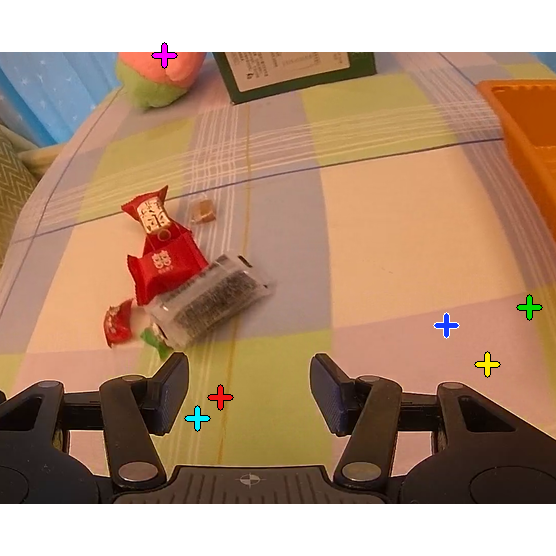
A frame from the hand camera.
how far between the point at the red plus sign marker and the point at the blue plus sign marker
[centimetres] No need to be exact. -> Approximately 16 centimetres.
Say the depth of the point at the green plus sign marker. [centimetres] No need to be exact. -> 23 centimetres.
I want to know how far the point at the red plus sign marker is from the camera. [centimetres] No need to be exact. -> Approximately 25 centimetres.
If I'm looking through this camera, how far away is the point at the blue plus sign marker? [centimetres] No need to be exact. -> It's about 24 centimetres away.
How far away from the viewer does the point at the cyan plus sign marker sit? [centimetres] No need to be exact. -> Depth: 24 centimetres.
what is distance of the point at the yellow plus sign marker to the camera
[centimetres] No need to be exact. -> The camera is 21 centimetres from the point at the yellow plus sign marker.
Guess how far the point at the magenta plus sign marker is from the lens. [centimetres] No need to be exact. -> Around 46 centimetres.
